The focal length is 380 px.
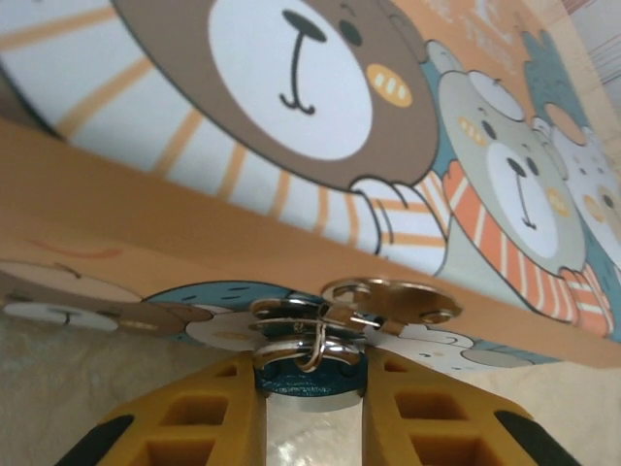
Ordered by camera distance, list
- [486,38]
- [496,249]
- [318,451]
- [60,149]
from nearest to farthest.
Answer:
[60,149] → [496,249] → [486,38] → [318,451]

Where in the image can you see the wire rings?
[301,335]

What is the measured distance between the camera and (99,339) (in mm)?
89

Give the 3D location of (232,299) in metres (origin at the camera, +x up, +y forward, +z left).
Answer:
(-0.011, 0.063, 0.012)

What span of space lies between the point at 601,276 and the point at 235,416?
0.07m

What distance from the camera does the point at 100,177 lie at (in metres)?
0.04

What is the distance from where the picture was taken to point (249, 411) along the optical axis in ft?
0.21

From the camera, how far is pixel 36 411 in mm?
79

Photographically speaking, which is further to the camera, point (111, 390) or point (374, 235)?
point (111, 390)

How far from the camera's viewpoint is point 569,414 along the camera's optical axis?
0.606 ft

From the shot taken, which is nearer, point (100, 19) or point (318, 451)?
point (100, 19)

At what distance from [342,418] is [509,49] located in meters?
0.11

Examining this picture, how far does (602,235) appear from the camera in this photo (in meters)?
0.08

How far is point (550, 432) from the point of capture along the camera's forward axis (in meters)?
0.17

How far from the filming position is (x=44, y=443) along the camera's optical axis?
3.09 inches

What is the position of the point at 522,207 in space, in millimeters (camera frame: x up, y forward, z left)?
(4, 63, -36)

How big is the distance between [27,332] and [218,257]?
64 mm
